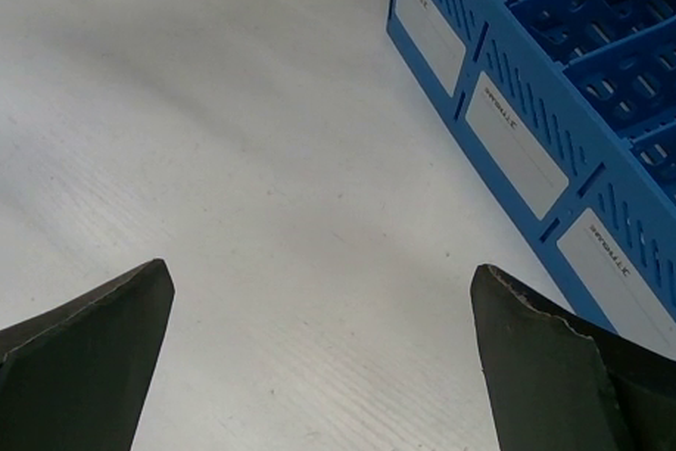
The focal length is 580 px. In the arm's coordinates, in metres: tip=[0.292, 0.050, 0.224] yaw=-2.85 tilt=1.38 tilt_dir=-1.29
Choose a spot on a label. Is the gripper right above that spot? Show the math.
Label: at (510, 142)
Going straight down, the gripper lands at: (319, 413)
Offset right in the picture ~ 0.113 m
Offset up in the picture ~ 0.150 m
Picture right, in the arm's axes = (cos(yaw), sin(yaw)) = (cos(-2.85), sin(-2.85)) = (-0.958, -0.287)
Picture up, in the arm's axes = (-sin(yaw), cos(yaw)) = (0.287, -0.958)
Move = offset right * picture right + offset up * picture up = 0.113 * (-0.958, -0.287) + 0.150 * (0.287, -0.958) = (-0.065, -0.176) m
Target = tip + move = (0.292, 0.050) + (-0.065, -0.176) = (0.227, -0.126) m
Distance to move = sqrt((-0.065)**2 + (-0.176)**2) = 0.188 m
Lined up (within 0.02 m)? 0.188 >= 0.02, so no
